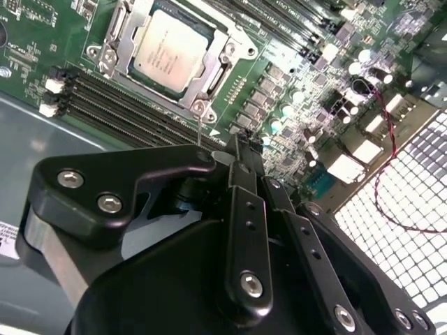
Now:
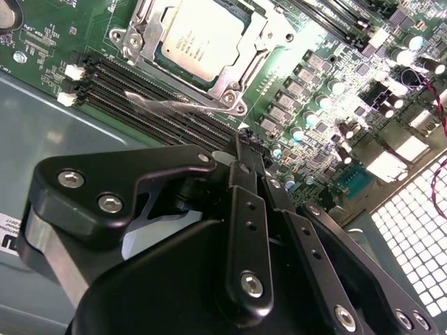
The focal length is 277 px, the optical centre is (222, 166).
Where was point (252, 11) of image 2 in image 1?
[214, 29]
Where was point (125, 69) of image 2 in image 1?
[102, 82]
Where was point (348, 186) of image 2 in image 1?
[315, 188]
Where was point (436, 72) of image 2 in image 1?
[385, 81]
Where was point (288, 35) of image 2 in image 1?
[250, 50]
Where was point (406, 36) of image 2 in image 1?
[357, 49]
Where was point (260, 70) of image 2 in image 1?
[226, 81]
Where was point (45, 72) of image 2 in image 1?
[29, 86]
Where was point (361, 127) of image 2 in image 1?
[324, 132]
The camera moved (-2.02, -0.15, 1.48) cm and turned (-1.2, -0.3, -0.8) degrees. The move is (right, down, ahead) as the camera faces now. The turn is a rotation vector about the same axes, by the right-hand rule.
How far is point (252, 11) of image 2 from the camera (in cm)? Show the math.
Same point in image 1: (214, 29)
Lens distortion: small
Corrected for the turn = (214, 29) rotated by (1.2, 0.3, 0.8) degrees = (217, 22)
Parallax in x = 217 − 252 = -35 px
Pixels from centre = 217 − 222 = -5 px
Depth = (focal length × move right − pixels from centre × move ahead) / parallax = (277 × (-2.02) − (-5) × 1.48) / (-35) = (-559.54 − (-7.4)) / (-35) = -552.14 / (-35) = 15.8 cm
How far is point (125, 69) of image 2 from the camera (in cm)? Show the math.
Same point in image 1: (102, 82)
Lens distortion: small
Corrected for the turn = (102, 82) rotated by (1.2, 0.3, 0.8) degrees = (104, 74)
Parallax in x = 104 − 125 = -21 px
Pixels from centre = 104 − 222 = -118 px
Depth = (focal length × move right − pixels from centre × move ahead) / parallax = (277 × (-2.02) − (-118) × 1.48) / (-21) = (-559.54 − (-174.64)) / (-21) = -384.9 / (-21) = 18.3 cm
